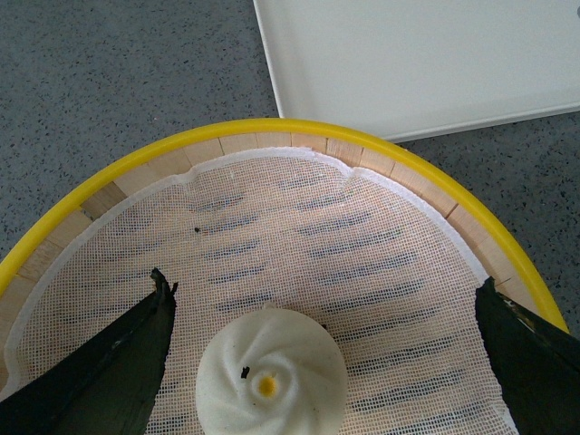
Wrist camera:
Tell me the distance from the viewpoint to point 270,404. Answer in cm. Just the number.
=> 12
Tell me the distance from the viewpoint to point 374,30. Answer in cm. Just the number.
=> 28
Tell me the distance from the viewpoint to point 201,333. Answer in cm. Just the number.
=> 16
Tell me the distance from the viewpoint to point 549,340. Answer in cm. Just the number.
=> 7
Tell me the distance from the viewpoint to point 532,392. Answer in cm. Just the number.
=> 8
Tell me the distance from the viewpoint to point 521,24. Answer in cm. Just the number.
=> 28
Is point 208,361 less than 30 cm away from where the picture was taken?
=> yes
